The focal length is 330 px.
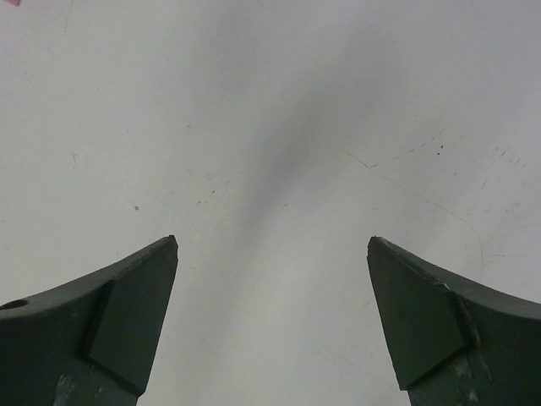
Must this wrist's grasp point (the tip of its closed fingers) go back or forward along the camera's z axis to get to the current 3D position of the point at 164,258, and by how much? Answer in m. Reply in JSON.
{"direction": "back", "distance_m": 0.019}

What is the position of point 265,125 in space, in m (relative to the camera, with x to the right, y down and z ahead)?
(-0.007, -0.068, 0.282)

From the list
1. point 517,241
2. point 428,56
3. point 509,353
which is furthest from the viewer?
point 517,241

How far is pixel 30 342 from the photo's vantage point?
0.06m

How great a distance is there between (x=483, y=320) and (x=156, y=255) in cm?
10.4

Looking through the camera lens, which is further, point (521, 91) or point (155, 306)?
point (521, 91)

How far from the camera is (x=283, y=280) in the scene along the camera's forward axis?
304mm

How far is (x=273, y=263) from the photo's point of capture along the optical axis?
301 mm

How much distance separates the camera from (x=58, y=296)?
0.263ft

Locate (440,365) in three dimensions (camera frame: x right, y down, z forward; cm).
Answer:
(4.2, 4.1, 8.3)

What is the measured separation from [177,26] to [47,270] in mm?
249

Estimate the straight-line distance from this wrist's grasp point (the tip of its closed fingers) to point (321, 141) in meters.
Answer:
0.16

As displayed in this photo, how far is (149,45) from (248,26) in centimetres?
8.5

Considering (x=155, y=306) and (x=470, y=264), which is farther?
(x=470, y=264)

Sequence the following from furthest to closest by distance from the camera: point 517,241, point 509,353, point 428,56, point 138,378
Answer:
point 517,241
point 428,56
point 138,378
point 509,353

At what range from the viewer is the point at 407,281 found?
10.4 cm

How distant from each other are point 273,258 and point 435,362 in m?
0.22

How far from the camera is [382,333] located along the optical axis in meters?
0.31

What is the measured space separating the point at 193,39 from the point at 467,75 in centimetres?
23.1

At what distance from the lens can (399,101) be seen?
27.7cm

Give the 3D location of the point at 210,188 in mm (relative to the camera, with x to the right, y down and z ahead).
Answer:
(-56, -15, 291)

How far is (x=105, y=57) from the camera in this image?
10.87 inches

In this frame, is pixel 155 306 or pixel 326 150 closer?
pixel 155 306

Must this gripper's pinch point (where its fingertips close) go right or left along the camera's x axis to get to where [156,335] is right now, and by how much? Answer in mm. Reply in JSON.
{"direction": "left", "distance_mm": 43}

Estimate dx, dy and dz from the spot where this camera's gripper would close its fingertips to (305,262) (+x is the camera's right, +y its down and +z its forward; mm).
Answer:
(30, 35, 151)

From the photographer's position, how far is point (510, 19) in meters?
0.27

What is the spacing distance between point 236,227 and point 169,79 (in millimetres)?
139
